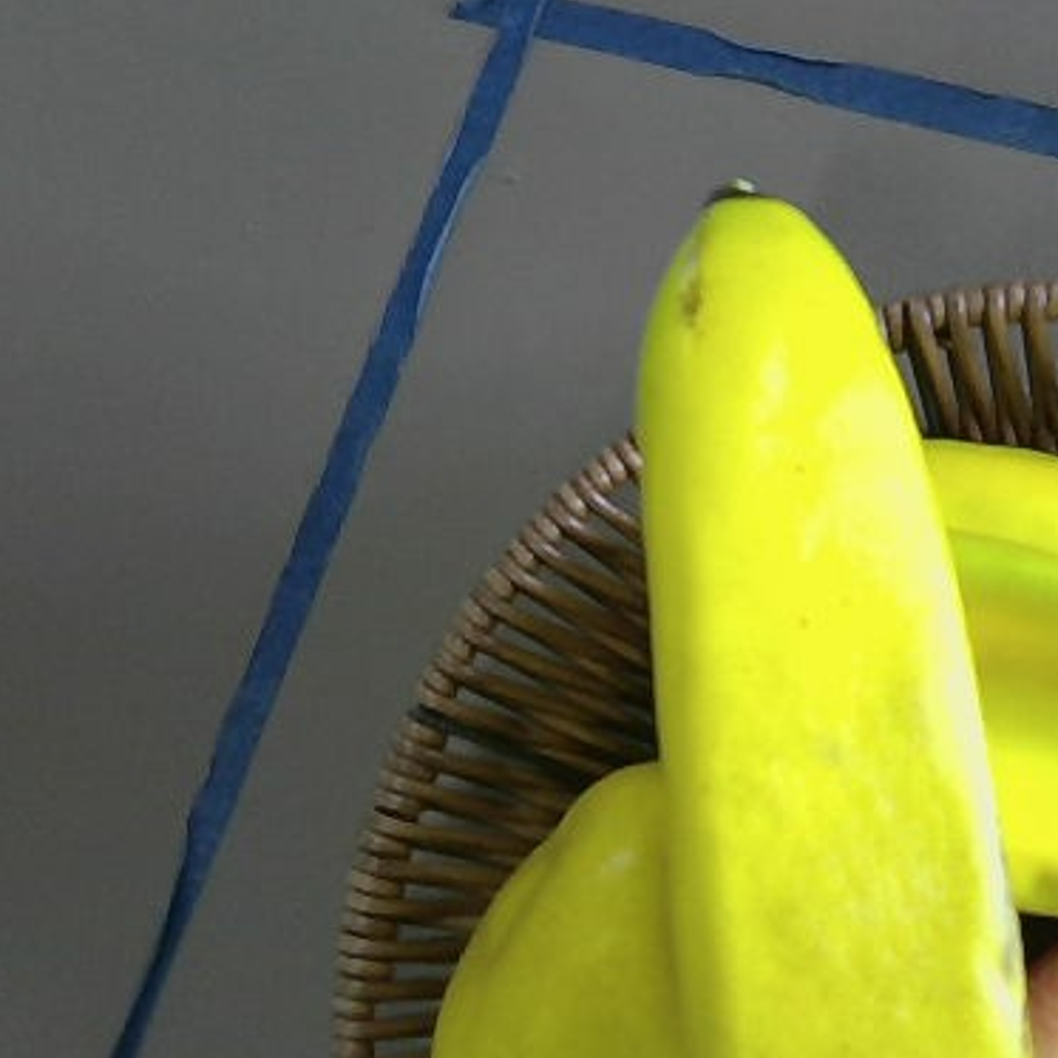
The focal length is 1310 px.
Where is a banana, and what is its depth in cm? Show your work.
Location: (843, 926)
Edges: (658, 713), (975, 686)
Span in pixels = √((975 - 658)² + (713 - 686)²) = 318 px
Physical span ≈ 3.5 cm
Depth = focal length · physical span / span in pixels = 1310 · 3.5 / 318 = 14.4 cm
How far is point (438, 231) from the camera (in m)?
0.291
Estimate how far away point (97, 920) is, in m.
0.290
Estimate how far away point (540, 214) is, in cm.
28.6
